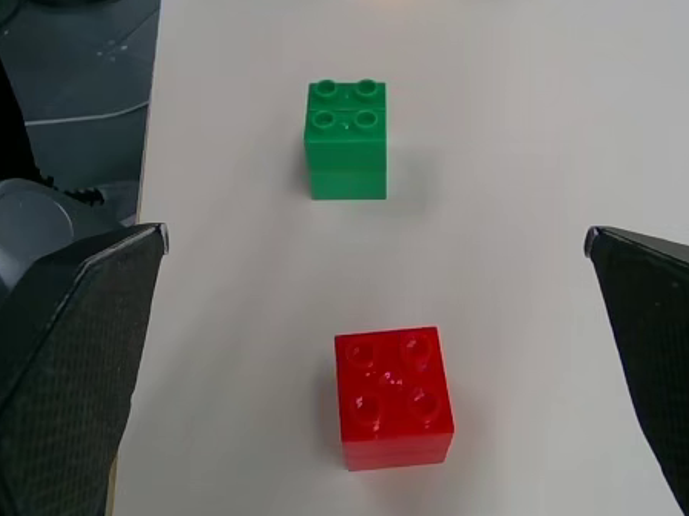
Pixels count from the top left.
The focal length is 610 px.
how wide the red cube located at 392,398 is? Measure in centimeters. roughly 3.1 cm
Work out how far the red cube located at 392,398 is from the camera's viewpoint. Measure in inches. I'd estimate 6.6 in.
